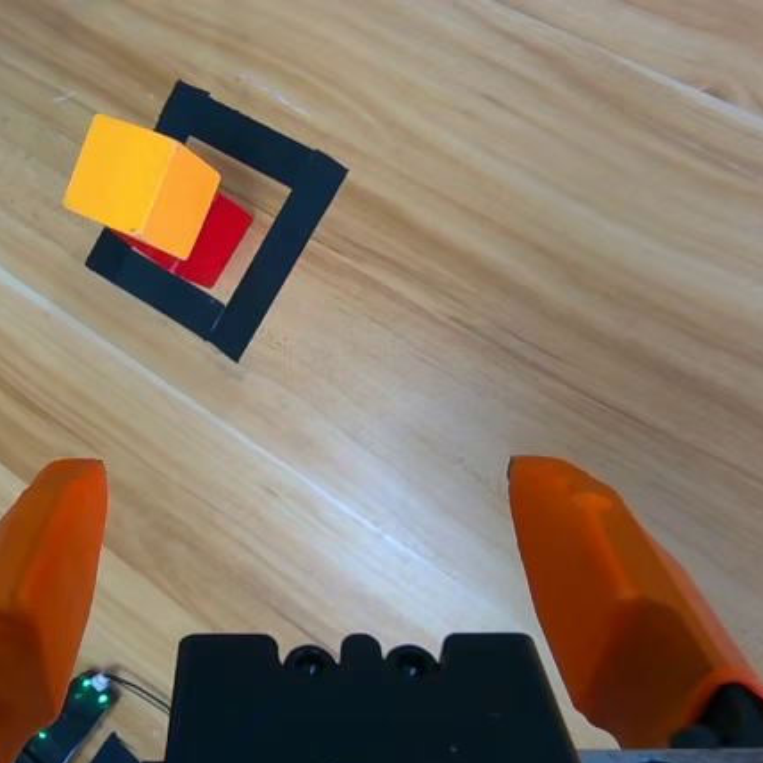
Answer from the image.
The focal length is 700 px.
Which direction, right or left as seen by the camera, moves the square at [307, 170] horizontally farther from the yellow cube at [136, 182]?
Right
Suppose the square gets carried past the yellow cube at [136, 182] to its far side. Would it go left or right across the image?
Left
